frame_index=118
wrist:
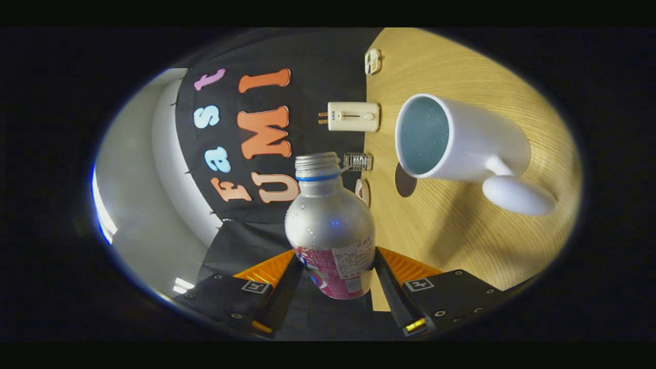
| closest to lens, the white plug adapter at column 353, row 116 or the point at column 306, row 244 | The point at column 306, row 244. |
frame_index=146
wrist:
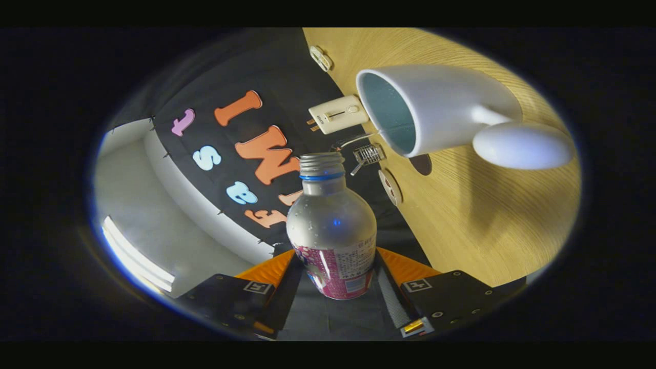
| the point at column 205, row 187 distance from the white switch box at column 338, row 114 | 42 in. |
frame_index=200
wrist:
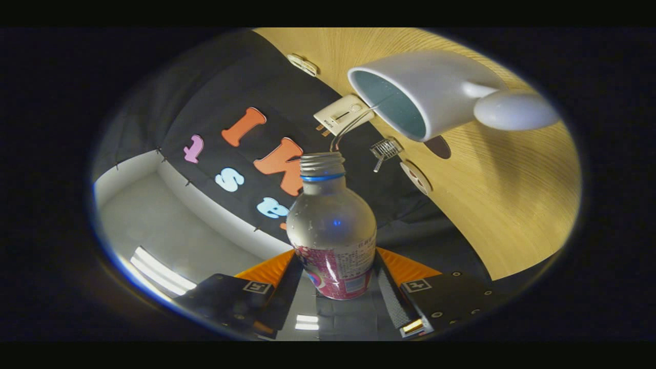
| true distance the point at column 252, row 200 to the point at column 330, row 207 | 43 in. |
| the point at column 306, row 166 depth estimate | 4 in. |
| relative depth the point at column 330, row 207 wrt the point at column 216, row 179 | -31 in. |
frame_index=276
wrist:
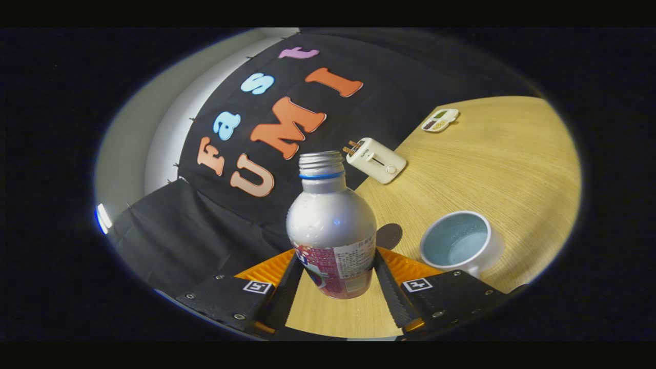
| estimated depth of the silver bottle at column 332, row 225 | 4 in. |
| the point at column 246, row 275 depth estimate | 3 in. |
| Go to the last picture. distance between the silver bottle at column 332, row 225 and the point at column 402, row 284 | 2 in. |
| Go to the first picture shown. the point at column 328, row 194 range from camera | 4 in. |
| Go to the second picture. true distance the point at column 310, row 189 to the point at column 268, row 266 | 3 in. |
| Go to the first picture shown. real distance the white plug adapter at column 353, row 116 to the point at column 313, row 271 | 18 in. |
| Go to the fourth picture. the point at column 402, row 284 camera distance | 3 in. |
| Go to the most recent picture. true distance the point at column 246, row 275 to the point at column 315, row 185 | 3 in. |
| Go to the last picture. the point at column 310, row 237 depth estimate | 4 in. |
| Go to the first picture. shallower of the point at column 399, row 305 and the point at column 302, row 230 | The point at column 399, row 305. |
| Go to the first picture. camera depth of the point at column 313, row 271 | 4 in. |
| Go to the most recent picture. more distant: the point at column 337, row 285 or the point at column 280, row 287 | The point at column 337, row 285. |
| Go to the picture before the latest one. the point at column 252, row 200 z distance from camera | 41 in. |
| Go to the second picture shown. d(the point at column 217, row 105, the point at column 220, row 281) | 35 in. |
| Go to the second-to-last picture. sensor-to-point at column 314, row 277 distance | 5 in. |
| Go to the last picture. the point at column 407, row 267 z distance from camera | 4 in. |
